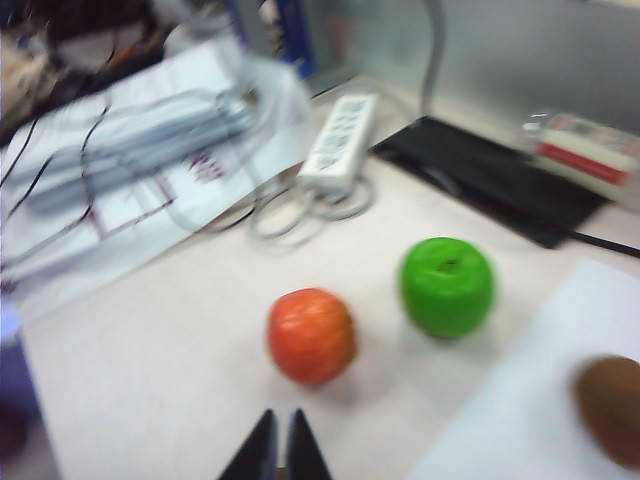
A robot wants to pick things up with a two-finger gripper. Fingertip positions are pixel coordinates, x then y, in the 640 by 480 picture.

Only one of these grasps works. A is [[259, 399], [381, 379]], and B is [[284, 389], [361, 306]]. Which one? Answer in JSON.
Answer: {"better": "B", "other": "misses"}

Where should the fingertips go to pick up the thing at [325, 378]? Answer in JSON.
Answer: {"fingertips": [[257, 358], [364, 317]]}

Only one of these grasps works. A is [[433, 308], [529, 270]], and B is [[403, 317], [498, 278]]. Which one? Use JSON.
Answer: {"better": "B", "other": "finger_hits_object"}

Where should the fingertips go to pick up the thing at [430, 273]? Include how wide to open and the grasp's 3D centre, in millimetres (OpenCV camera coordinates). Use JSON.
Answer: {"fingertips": [[389, 287], [504, 291]], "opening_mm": 90, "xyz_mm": [98, 42, 372]}

